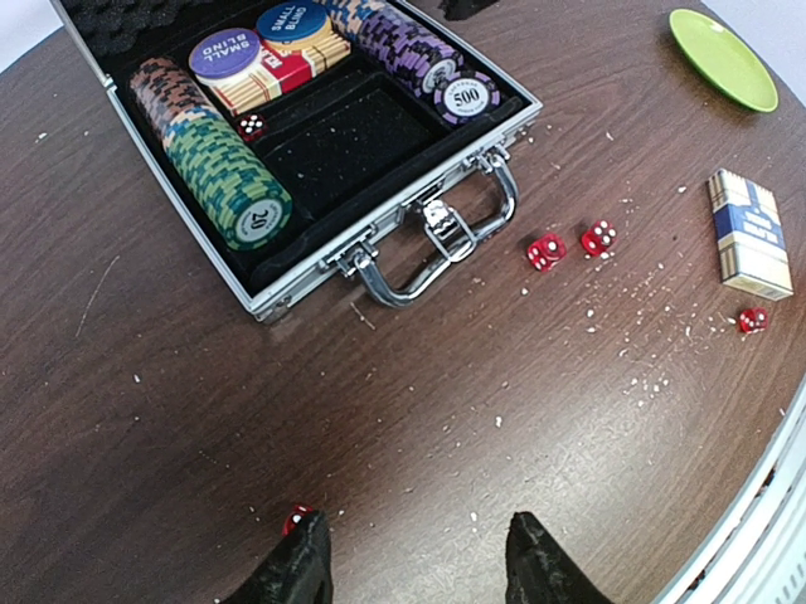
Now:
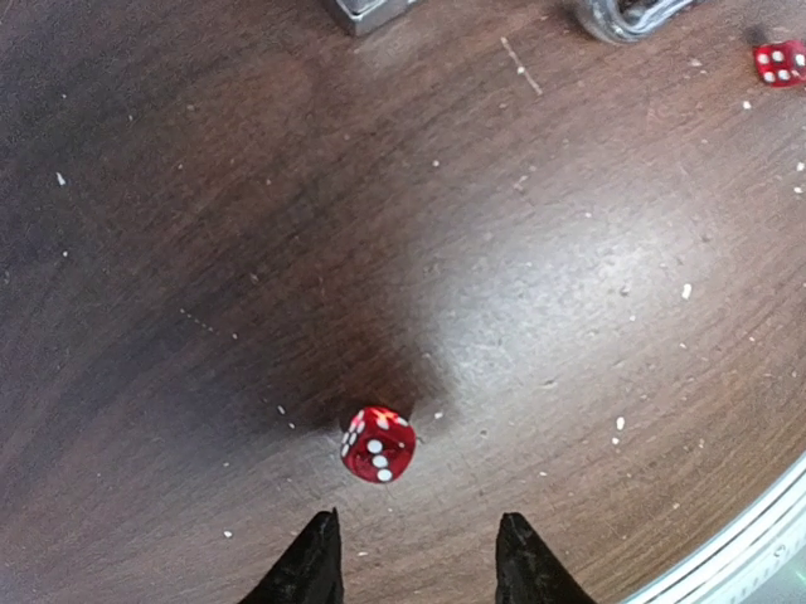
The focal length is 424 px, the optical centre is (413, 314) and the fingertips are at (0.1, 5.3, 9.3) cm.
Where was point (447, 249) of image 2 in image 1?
[332, 417]
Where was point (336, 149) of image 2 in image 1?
[275, 370]
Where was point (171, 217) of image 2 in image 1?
[196, 403]
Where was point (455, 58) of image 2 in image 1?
[328, 318]
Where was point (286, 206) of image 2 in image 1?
[252, 399]
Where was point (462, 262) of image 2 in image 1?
[341, 423]
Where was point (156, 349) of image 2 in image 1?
[184, 473]
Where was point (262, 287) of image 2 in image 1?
[242, 439]
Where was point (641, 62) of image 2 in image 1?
[436, 293]
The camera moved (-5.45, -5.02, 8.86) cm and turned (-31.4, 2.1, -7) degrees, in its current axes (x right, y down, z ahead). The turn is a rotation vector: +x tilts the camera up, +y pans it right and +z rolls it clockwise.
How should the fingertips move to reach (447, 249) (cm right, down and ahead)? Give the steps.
Same point in image 1: (332, 417)
Lens distortion: small
Without the rotation = (332, 417) rotated by (31.4, -2.1, 7) degrees = (315, 166)
Parallax in x = 315 - 447 = -132 px
Pixels from centre = 315 - 413 = -98 px
Depth = (focal length * move right - pixels from centre * move ahead) / parallax = (424 * (-5.45) - (-98) * 8.86) / (-132) = (-2310.8 - (-868.28)) / (-132) = -1442.52 / (-132) = 10.9 cm
Right of the camera = (x - centre x) * depth / focal length = (447 - 413) * 10.9 / 424 = 0.9 cm
Down from the camera = (y - centre y) * depth / focal length = (249 - 314) * 10.9 / 424 = -1.7 cm
From the fingertips = (right, down, depth) - fingertips = (0.9, -1.7, 10.9) - (0.1, 5.3, 9.3) = (0.8, -7.0, 1.6) cm
Would the fingertips close on that exact spot? no
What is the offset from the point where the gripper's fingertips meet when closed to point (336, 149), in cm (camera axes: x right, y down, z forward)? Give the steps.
Same point in image 1: (275, 370)
Lens distortion: too large to triangulate
Depth by eye: about 9.7 cm
Right of the camera: about -1.9 cm
Down from the camera: about -4.0 cm
From the fingertips = (right, down, depth) - fingertips = (-1.9, -4.0, 9.7) - (0.1, 5.3, 9.3) = (-2.0, -9.3, 0.4) cm
Would the fingertips close on that exact spot? no
